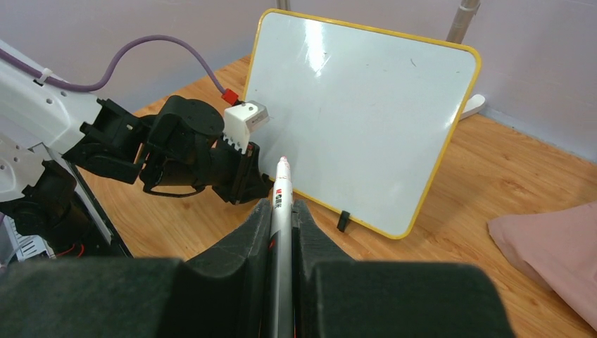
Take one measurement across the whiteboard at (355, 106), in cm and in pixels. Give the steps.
Physical size ≈ 27.7 cm
Opposite edges: (334, 210), (372, 28)
Apparent size = √((372 - 334)² + (210 - 28)²) = 186 px
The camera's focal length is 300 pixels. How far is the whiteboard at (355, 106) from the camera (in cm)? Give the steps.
Depth = focal length × physical size / apparent size = 300 × 27.7 / 186 = 44.7 cm
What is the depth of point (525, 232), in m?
0.446
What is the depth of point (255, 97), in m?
0.531
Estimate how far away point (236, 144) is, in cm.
44.0
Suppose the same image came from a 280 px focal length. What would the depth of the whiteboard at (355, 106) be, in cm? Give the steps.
Depth = focal length × physical size / apparent size = 280 × 27.7 / 186 = 41.7 cm
